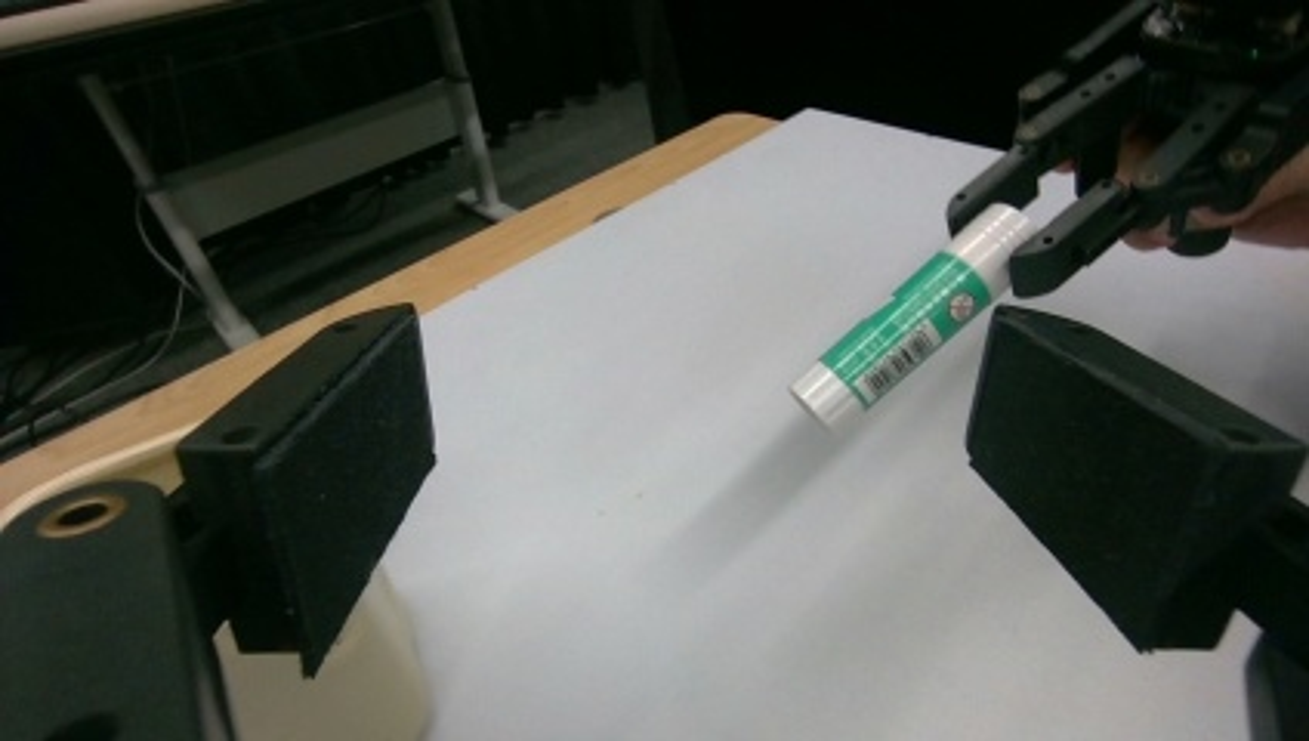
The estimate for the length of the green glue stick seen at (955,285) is 9.6 cm.
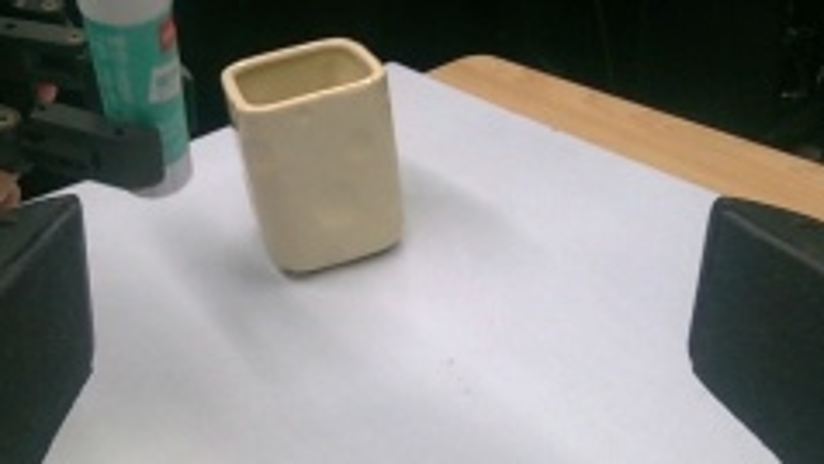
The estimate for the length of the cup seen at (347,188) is 13.0 cm.
